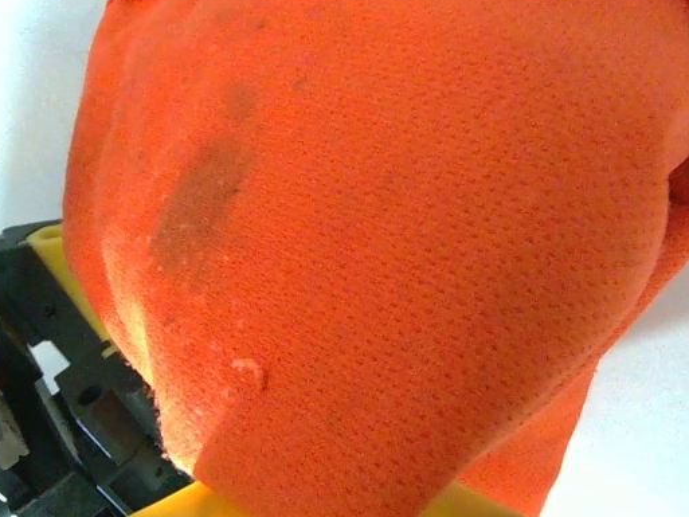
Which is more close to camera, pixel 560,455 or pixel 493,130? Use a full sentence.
In the depth comparison of pixel 560,455 and pixel 493,130, the closer one is pixel 493,130.
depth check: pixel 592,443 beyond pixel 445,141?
Yes.
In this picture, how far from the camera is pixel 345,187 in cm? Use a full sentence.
From the viewpoint of this photo, pixel 345,187 is 6.8 cm away.
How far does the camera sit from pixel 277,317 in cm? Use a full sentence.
Pixel 277,317 appears at a camera distance of 6.6 cm.
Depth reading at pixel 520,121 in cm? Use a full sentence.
The camera depth at pixel 520,121 is 6.3 cm.
